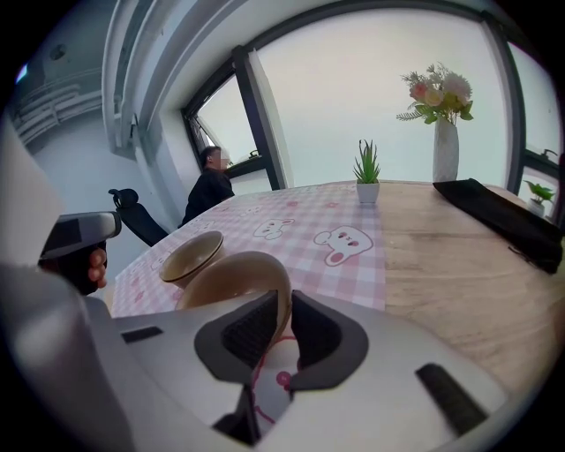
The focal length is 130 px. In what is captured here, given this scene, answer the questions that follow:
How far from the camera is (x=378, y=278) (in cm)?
12.7

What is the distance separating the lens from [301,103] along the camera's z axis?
65.9 centimetres

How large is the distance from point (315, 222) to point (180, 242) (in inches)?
17.34

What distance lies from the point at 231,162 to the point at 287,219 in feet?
4.848

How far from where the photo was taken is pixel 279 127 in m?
0.811

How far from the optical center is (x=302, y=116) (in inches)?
27.86

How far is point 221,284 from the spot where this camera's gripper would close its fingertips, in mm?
86

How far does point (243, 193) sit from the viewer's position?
1.267 metres

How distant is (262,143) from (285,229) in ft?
2.630

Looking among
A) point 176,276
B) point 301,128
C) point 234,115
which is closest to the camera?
point 176,276

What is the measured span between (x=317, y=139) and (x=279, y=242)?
31.41 inches

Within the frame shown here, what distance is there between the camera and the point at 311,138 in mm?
763

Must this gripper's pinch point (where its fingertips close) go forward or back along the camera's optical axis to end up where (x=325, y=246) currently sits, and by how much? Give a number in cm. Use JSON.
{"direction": "forward", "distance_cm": 9.2}

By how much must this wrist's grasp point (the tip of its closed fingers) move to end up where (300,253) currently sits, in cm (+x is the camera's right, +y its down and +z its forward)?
(3.0, -1.0, 9.4)

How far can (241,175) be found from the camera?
3.705 feet

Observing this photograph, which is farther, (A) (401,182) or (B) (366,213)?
(A) (401,182)

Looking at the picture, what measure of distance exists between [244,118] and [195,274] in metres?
1.301

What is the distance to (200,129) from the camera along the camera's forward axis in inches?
45.03

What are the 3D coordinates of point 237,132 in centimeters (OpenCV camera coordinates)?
(-46.0, -89.6, 109.6)

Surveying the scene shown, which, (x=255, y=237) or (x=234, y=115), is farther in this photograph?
(x=234, y=115)

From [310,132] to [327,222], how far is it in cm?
76.6

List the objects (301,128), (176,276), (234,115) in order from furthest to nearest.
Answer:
1. (234,115)
2. (301,128)
3. (176,276)

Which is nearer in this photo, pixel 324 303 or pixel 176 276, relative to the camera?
pixel 324 303

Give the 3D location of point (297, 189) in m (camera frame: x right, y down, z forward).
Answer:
(0.047, -0.148, 0.531)

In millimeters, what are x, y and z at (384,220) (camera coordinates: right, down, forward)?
(180, -10, 210)

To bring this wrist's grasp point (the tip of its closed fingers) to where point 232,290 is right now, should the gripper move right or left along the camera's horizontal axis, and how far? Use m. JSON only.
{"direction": "left", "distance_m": 0.057}

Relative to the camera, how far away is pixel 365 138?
2.003 ft
